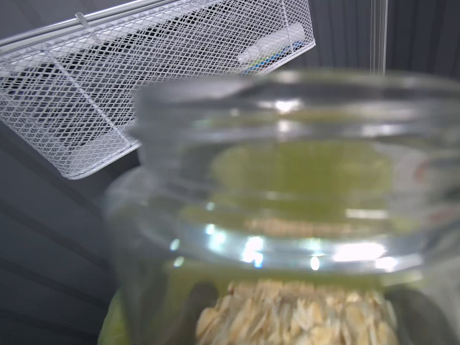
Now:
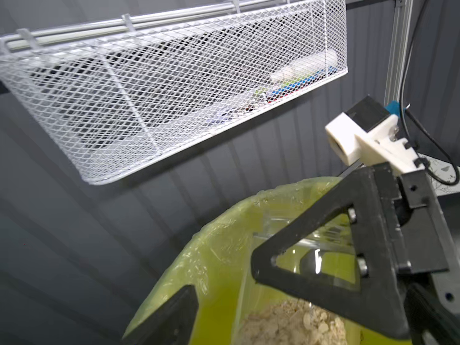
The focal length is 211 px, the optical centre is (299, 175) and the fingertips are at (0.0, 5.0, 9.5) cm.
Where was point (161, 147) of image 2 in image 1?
[129, 139]
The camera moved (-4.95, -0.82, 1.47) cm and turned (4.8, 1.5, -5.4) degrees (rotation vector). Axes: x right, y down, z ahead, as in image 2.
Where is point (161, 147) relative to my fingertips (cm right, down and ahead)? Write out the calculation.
In image 1: (129, 139)
Lens distortion: small
With the camera's turn undone = (129, 139) rotated by (-4.8, -1.5, 5.4) degrees = (126, 140)
Disparity in x = 126 - 161 = -35 px
Pixels from centre = 126 - 299 = -173 px
Depth = (focal length * move right - pixels from centre * move ahead) / disparity = (211 * (-4.95) - (-173) * 1.47) / (-35) = (-1044.45 - (-254.31)) / (-35) = -790.14 / (-35) = 22.6 cm
Right of the camera: about -14.9 cm
Down from the camera: about -2.8 cm
From the fingertips = (right, down, depth) - fingertips = (-14.9, -2.8, 22.6) - (0.0, 5.0, 9.5) = (-14.9, -7.8, 13.1) cm
Between the fingers? no
